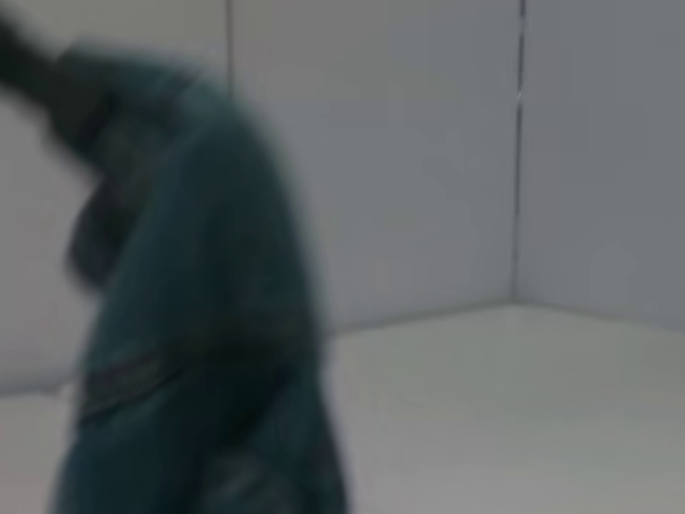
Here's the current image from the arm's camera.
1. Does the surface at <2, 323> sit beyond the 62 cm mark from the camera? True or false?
true
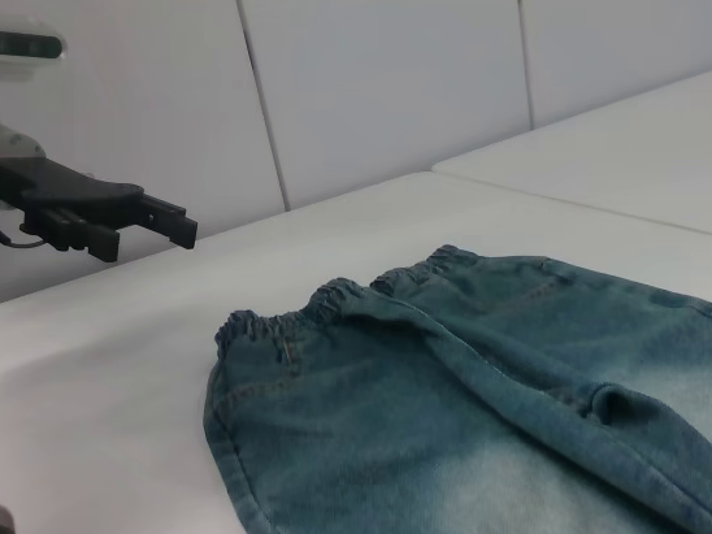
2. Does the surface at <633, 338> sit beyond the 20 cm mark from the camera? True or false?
true
